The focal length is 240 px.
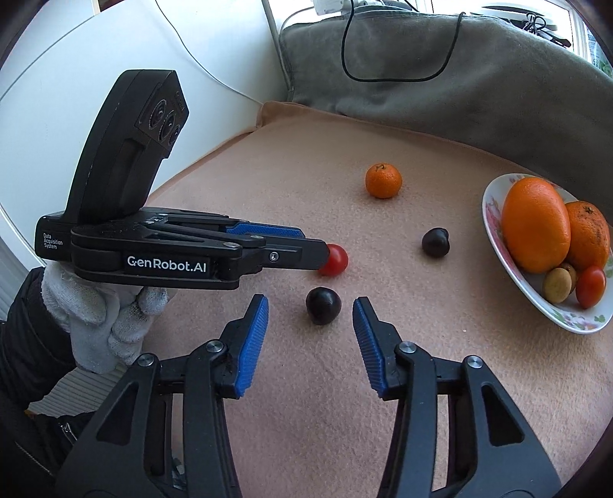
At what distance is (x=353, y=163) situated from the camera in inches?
11.04

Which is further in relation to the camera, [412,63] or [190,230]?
[412,63]

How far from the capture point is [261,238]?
122 millimetres

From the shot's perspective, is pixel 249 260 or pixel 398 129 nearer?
pixel 249 260

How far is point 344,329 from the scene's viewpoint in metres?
0.146

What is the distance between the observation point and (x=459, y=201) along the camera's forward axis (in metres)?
0.200

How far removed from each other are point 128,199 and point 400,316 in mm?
179

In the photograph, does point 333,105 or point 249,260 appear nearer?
point 249,260

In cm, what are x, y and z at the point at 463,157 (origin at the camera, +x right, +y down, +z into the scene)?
(19.6, -10.6, 23.6)

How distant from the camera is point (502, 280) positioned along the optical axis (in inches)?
5.37

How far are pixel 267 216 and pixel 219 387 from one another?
7.76 inches

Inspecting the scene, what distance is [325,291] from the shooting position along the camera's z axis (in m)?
0.146

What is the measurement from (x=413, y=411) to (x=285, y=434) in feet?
0.323

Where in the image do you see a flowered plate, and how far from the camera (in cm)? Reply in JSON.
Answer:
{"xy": [494, 230], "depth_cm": 14.0}

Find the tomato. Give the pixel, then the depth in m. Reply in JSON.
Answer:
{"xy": [336, 260], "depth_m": 0.169}

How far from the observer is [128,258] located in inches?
2.84

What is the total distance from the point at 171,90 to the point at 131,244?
85mm

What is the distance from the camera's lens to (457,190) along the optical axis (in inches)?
8.27

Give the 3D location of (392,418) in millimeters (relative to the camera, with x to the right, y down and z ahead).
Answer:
(47, 99, 99)

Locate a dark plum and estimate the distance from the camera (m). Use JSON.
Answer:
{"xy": [323, 305], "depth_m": 0.141}
